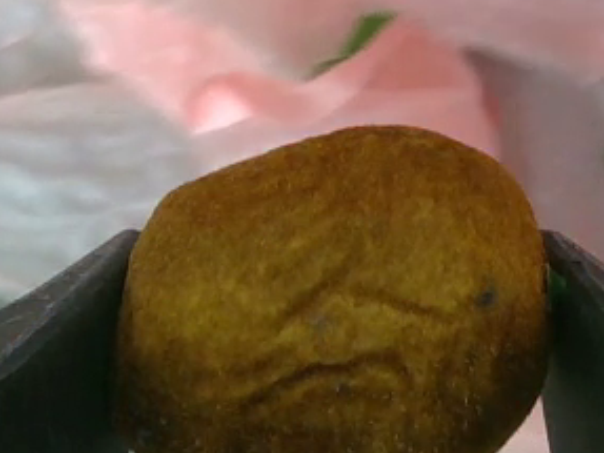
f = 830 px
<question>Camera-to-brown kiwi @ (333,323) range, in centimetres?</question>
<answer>10.4 centimeters</answer>
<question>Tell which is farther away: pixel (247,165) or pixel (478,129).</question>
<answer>Pixel (478,129)</answer>
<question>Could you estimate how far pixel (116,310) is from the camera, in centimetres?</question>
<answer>11.9 centimeters</answer>
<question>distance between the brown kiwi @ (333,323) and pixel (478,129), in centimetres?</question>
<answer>11.4 centimeters</answer>
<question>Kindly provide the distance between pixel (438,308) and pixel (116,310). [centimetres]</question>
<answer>4.5 centimeters</answer>
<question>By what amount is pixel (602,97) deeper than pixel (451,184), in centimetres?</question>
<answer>12.2 centimeters</answer>
